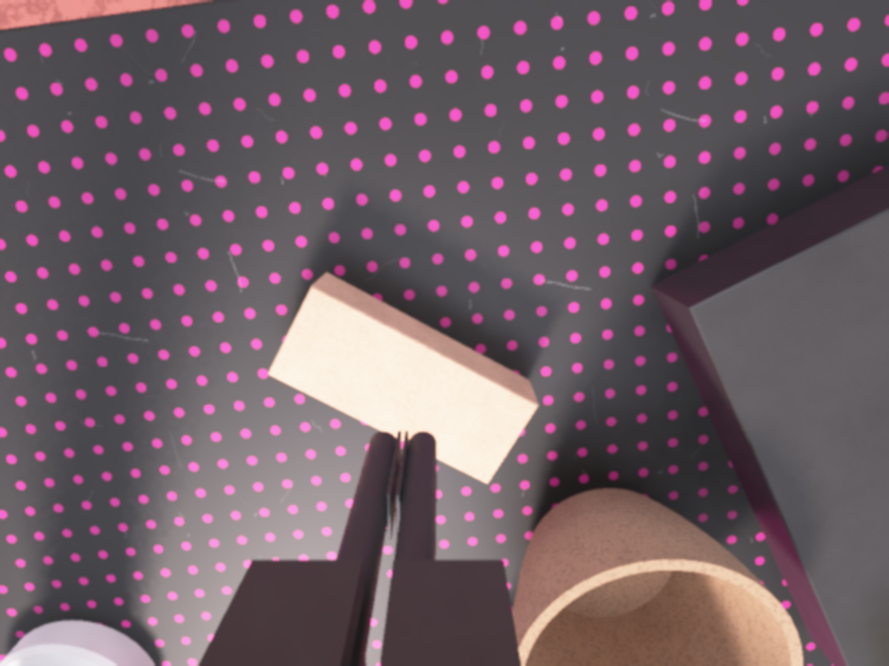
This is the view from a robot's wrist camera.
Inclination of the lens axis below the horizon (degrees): 74
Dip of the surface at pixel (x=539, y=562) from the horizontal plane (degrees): 78
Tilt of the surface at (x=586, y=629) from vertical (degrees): 19
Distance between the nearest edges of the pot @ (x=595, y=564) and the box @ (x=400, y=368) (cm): 4
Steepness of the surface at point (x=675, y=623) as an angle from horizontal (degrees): 73
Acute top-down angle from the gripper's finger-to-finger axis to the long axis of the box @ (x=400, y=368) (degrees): 29
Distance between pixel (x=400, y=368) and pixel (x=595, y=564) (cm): 11
